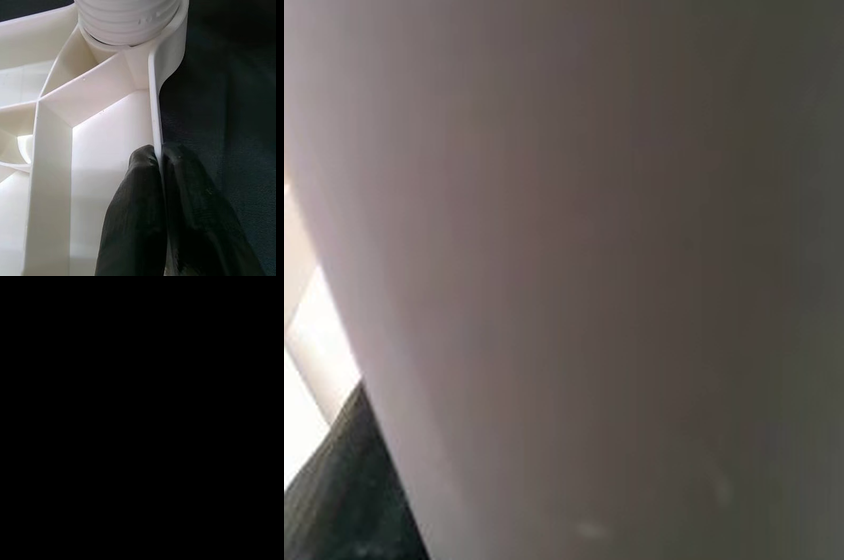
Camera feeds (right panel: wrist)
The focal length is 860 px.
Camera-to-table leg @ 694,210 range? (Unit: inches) 1.9
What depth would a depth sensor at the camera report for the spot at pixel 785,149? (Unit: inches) 1.9
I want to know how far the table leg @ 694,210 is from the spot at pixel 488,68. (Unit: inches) 0.6
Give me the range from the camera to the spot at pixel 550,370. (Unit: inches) 2.2
